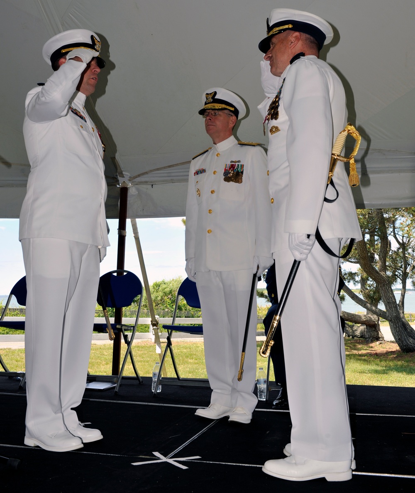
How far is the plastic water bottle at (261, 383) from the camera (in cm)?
354.1
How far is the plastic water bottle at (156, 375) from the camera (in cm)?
393.2
